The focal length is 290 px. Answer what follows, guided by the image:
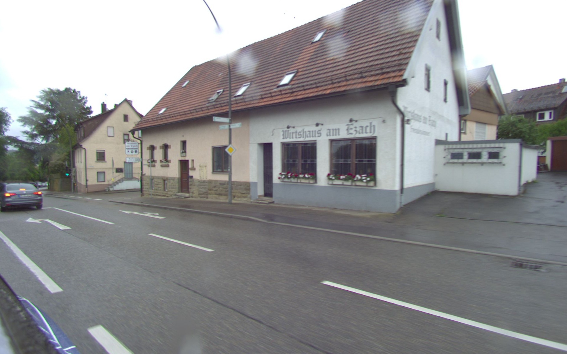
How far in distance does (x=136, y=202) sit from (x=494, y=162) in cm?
1984

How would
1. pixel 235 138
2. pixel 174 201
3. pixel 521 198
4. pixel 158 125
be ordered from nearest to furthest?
pixel 521 198 → pixel 235 138 → pixel 174 201 → pixel 158 125

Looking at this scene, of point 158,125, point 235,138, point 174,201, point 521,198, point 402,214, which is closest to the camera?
point 402,214

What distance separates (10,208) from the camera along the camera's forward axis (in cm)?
1518

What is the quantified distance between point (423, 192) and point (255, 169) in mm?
7694

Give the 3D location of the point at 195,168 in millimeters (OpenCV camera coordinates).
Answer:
(-5206, -491, 18383)

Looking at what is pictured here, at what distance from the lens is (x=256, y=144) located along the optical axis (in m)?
14.7

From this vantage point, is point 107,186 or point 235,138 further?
point 107,186

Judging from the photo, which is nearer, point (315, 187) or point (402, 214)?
point (402, 214)

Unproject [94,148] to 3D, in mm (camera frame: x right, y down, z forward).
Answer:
(-21391, -3107, 34233)

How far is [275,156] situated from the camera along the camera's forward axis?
13.9m

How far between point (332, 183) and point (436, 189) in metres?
5.57

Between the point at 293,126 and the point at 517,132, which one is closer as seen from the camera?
the point at 293,126

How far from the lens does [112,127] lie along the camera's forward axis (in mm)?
35361

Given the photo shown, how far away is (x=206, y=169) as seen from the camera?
1764 cm

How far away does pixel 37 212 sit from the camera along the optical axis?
48.9 feet

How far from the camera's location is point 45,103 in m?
55.0

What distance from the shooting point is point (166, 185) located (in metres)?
21.1

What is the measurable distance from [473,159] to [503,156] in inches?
41.3

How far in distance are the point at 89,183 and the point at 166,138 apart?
19.4 meters

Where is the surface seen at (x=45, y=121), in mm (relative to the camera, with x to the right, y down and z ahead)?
(-40823, -9347, 51533)

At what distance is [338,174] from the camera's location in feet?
38.5

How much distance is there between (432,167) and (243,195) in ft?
30.1
